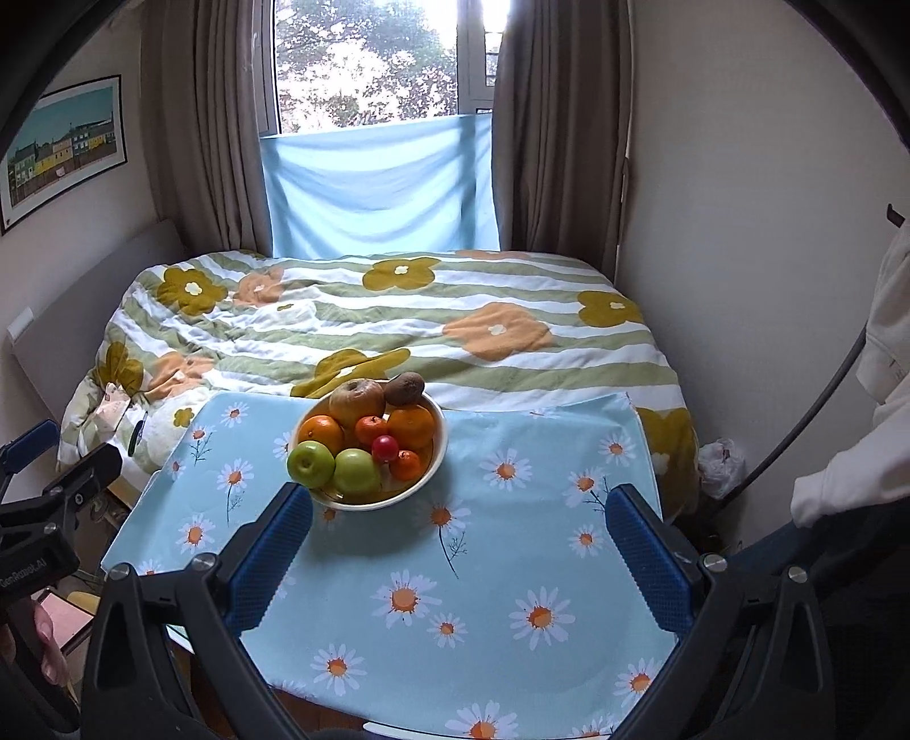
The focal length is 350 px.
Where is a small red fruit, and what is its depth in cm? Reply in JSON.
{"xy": [384, 445], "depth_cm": 37.2}
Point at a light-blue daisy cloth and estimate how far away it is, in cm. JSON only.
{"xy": [488, 599], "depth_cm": 29.4}
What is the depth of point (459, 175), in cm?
135.7
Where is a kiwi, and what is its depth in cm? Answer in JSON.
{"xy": [405, 389], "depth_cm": 41.3}
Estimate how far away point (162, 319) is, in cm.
91.6
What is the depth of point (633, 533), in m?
0.095
